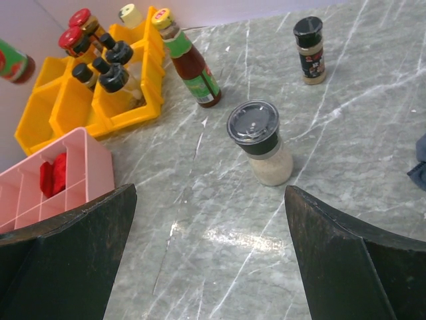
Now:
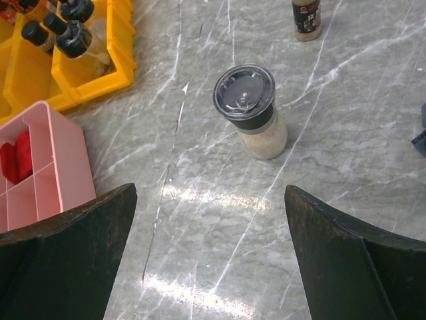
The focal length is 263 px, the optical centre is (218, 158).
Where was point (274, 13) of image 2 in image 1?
[285, 61]
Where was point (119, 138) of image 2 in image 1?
[143, 163]
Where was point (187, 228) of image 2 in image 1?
[197, 246]
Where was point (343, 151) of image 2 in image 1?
[344, 180]
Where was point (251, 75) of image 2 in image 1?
[259, 108]
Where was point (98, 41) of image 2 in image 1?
[133, 80]
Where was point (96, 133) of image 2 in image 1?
[122, 157]
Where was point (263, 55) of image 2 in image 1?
[275, 96]
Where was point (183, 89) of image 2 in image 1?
[202, 122]
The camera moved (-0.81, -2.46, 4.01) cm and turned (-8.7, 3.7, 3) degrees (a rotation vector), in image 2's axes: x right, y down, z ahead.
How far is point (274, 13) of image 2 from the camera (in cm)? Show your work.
Same point in image 1: (285, 61)
Lens distortion: small
Corrected for the turn = (285, 61) rotated by (8.7, -3.7, -3) degrees = (265, 11)
Disparity in x = 265 - 274 = -9 px, too small to triangulate
Depth by eye ~ 43.6 cm
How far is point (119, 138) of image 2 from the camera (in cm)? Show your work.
Same point in image 1: (143, 163)
Lens distortion: small
Corrected for the turn = (143, 163) rotated by (8.7, -3.7, -3) degrees = (123, 127)
Disparity in y = 127 - 138 = -11 px
Pixels from centre = 127 - 158 = -31 px
Depth = (focal length * move down - pixels from centre * move ahead) / disparity = (263 * (-2.46) - (-31) * 4.01) / (-11) = (-646.98 - (-124.31)) / (-11) = -522.67 / (-11) = 47.5 cm
